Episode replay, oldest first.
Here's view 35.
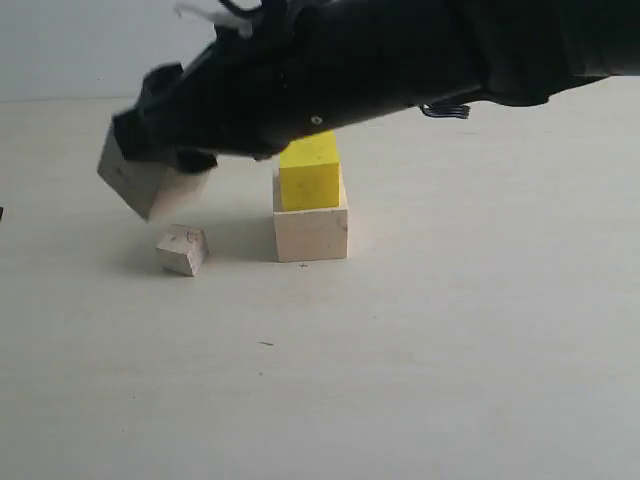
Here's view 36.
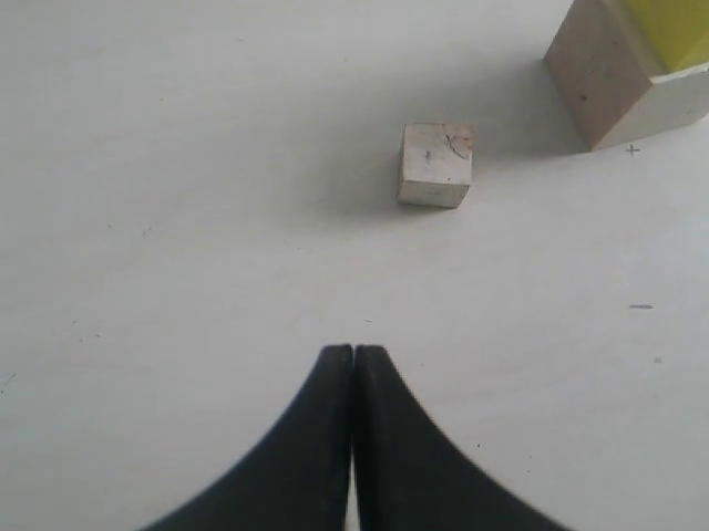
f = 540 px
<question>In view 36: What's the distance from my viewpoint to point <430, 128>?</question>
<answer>Estimated at 12.8 inches.</answer>
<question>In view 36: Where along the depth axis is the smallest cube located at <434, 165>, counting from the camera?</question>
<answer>12.5 inches or so.</answer>
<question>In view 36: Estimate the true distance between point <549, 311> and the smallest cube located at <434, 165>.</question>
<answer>Close to 4.4 inches.</answer>
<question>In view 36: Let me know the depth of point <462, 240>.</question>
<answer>Roughly 13.6 inches.</answer>
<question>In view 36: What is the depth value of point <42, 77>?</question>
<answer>I'd estimate 15.1 inches.</answer>
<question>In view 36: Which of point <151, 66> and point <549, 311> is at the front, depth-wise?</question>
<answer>Point <549, 311>, it seems.</answer>
